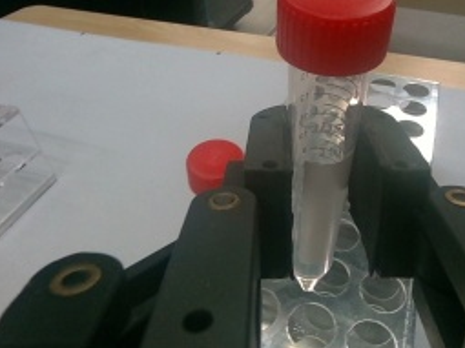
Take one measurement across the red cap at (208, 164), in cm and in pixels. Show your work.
Physical span: about 2.1 cm
Endpoints: (191, 187), (227, 141)
Span in pixels = sqrt((227 - 191)^2 + (187 - 141)^2) = 58 px
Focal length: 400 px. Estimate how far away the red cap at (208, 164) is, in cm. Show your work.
Depth = focal length * physical span / span in pixels = 400 * 2.1 / 58 = 14.5 cm
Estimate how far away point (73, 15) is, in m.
0.626
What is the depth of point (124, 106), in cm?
39.7
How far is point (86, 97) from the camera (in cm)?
41.0
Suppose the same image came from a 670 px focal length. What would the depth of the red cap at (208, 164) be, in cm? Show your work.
Depth = focal length * physical span / span in pixels = 670 * 2.1 / 58 = 24.3 cm
